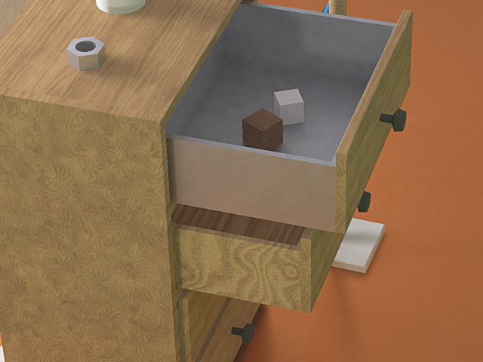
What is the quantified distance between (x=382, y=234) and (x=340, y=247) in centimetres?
7.5

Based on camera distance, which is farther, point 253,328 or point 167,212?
point 253,328

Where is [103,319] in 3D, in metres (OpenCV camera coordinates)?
(-0.169, 0.170, 2.028)

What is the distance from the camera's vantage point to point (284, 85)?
208.9 centimetres

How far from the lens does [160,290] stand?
1.967m

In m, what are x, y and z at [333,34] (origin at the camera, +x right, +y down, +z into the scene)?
(0.115, -0.183, 2.061)

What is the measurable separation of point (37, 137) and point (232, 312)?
452 millimetres

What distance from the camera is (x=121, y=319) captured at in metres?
2.018

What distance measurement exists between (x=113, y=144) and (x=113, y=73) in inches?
3.58

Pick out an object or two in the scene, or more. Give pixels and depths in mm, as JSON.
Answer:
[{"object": "block", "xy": [289, 106], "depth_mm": 2006}]

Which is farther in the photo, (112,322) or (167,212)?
(112,322)

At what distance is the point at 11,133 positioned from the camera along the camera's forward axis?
74.51 inches

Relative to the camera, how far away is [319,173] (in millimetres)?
1814

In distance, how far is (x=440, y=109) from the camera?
8.995 feet

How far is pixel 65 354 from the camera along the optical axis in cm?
208.9

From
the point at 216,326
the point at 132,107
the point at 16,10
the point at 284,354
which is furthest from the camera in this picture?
the point at 16,10

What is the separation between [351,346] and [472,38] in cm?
82.5

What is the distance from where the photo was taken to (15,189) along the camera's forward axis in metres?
1.944
